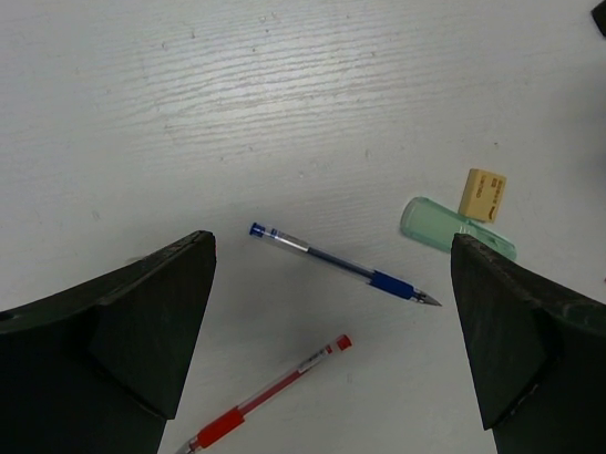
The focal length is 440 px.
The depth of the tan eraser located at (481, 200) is 286 millimeters.
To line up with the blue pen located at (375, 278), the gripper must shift right.
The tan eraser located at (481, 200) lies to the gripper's right.
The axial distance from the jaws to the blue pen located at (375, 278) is 56 millimeters.
